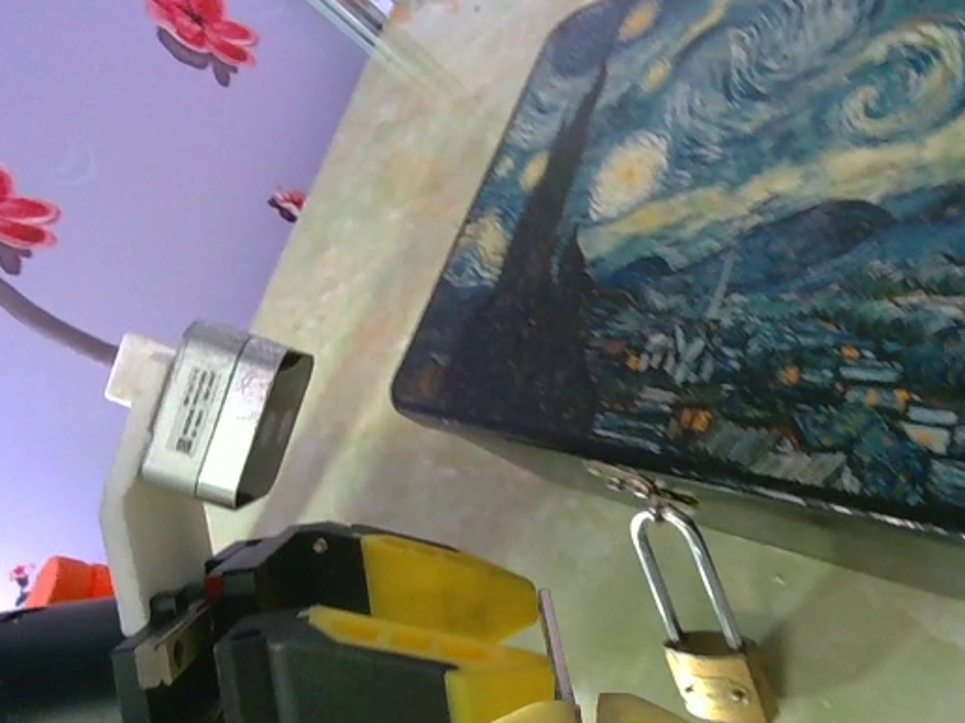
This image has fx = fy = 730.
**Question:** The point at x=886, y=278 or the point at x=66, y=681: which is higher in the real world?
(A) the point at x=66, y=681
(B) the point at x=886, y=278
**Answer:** A

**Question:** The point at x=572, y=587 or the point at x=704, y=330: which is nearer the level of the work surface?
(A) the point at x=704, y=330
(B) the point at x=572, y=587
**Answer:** B

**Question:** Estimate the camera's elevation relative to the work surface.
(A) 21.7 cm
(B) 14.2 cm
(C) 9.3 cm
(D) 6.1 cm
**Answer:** A

